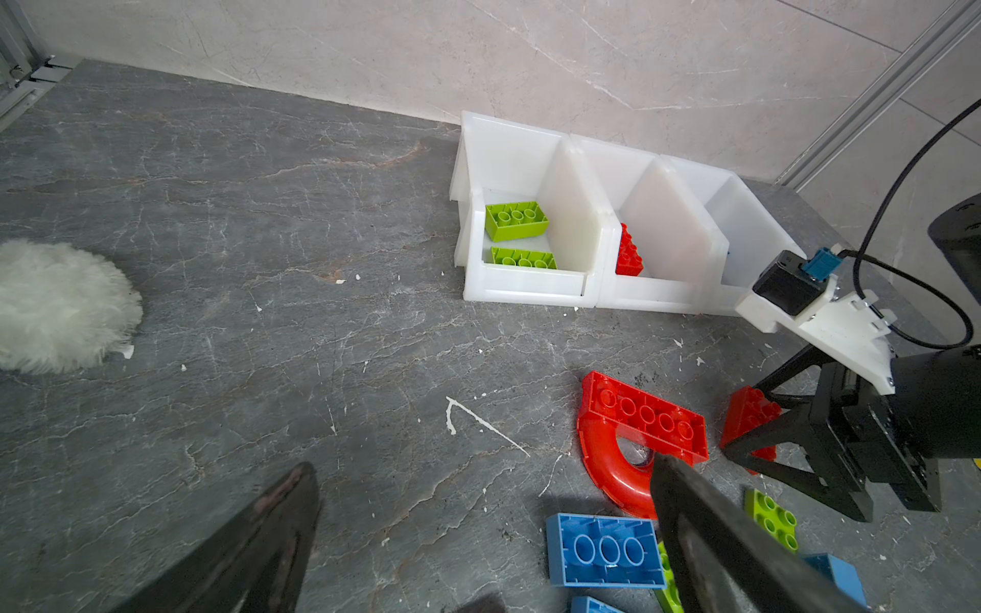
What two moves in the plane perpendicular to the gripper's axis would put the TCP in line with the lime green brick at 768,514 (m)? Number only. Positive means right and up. (0.208, -0.163)
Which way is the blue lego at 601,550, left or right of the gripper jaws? right
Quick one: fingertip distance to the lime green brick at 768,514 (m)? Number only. 0.280
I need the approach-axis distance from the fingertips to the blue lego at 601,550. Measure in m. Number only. 0.056
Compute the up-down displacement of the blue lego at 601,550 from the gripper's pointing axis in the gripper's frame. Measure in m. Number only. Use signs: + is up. -0.133
